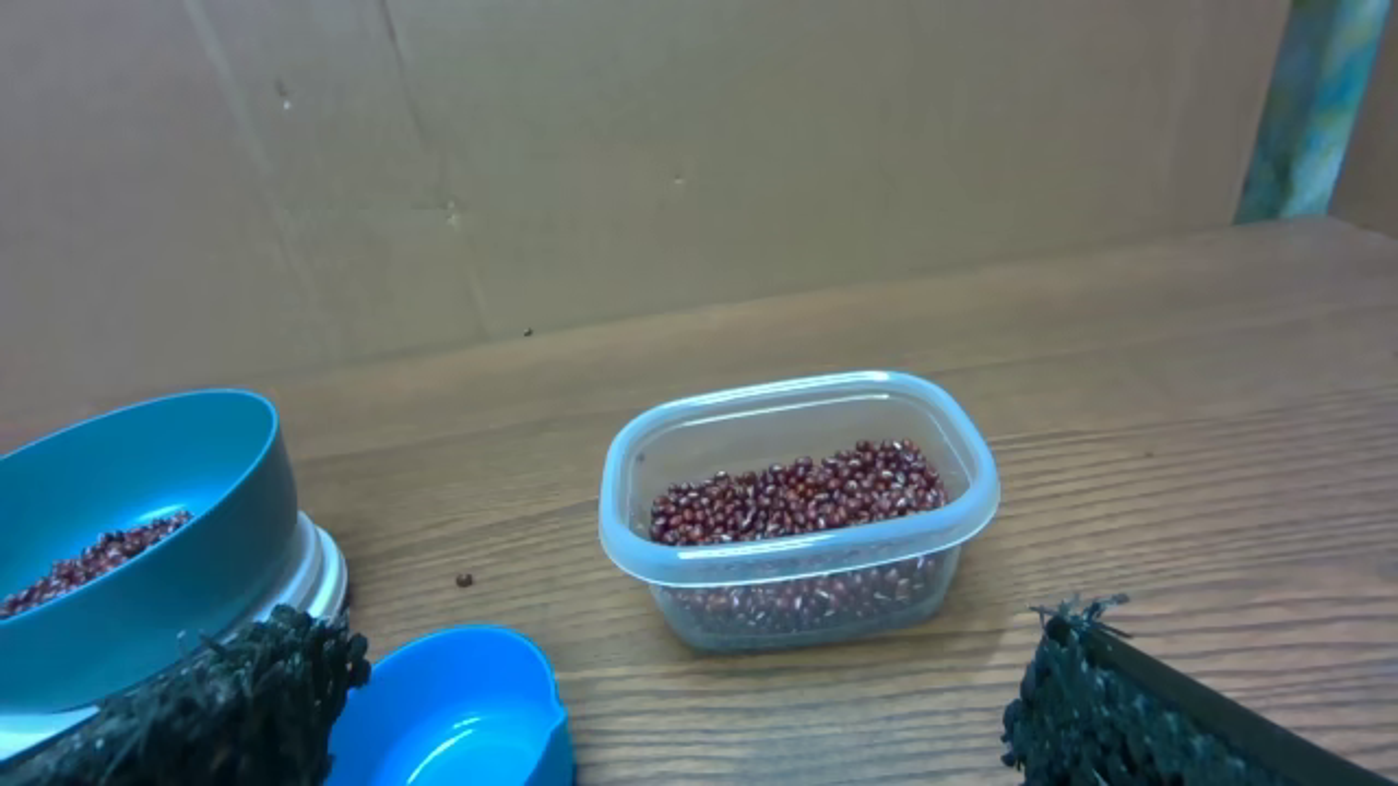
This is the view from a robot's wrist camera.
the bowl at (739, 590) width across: 152 mm
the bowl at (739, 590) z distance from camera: 267 mm
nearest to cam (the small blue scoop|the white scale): the small blue scoop
